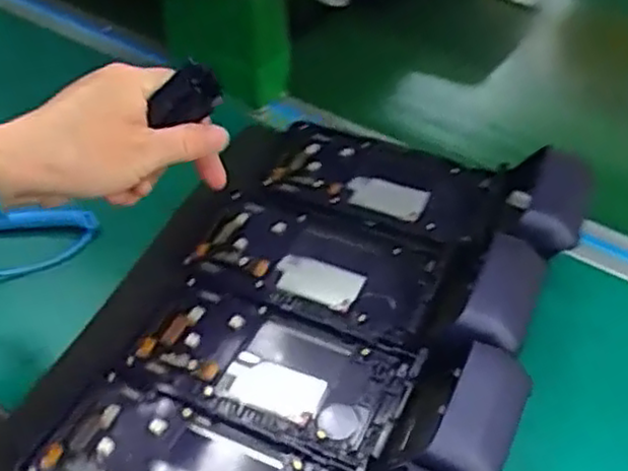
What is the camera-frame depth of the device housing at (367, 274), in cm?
44.3
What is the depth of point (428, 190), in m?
0.468
